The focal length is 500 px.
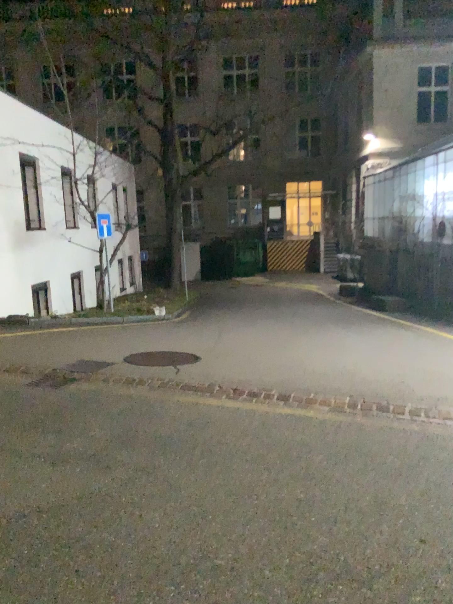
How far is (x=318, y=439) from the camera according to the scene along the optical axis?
3.89 metres

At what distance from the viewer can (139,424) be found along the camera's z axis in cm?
416

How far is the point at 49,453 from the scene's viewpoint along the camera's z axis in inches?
142

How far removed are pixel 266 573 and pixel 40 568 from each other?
3.56ft

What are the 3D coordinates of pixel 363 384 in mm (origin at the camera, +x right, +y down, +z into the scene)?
(1378, 892, 4988)

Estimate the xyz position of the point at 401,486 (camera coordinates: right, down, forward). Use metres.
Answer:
(1.12, 1.21, 3.17)

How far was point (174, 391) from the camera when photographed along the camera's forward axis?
4.97 meters

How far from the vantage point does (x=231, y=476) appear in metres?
3.28

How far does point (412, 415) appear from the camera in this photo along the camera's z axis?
429 cm

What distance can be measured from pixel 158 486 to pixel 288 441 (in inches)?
45.1

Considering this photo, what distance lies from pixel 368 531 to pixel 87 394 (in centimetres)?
304

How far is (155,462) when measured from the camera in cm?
348

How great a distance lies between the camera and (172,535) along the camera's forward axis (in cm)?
265

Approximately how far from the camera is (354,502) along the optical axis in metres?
2.98

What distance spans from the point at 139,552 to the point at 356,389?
9.66 ft

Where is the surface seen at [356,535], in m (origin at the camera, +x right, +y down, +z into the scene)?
(0.70, 1.28, 2.66)
